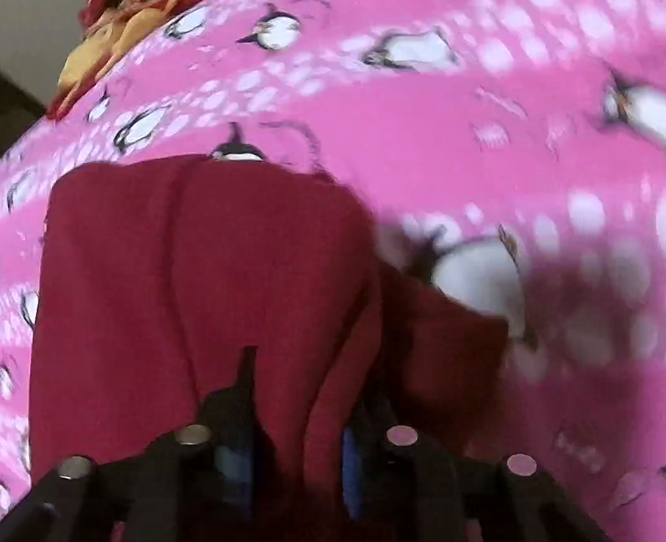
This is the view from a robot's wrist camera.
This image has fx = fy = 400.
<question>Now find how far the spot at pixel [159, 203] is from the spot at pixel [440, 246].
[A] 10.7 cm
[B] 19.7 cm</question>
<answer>[A] 10.7 cm</answer>
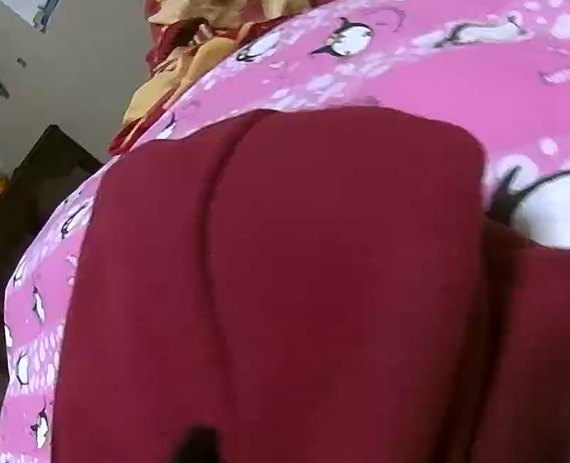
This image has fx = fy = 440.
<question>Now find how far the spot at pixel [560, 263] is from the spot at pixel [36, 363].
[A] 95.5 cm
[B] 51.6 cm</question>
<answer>[B] 51.6 cm</answer>
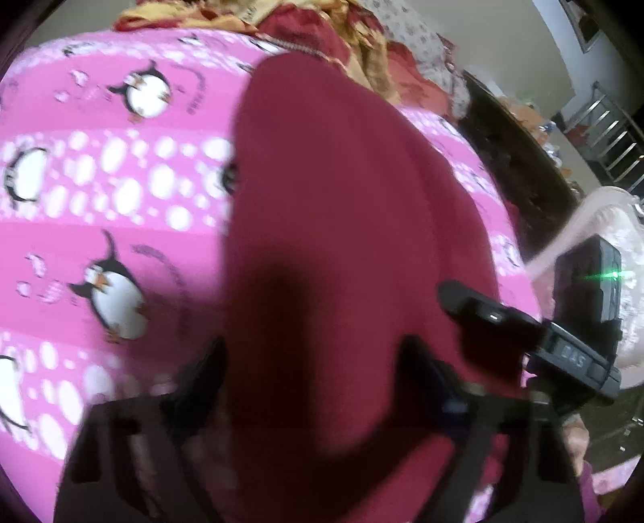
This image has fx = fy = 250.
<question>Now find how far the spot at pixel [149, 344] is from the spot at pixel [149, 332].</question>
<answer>0.6 cm</answer>
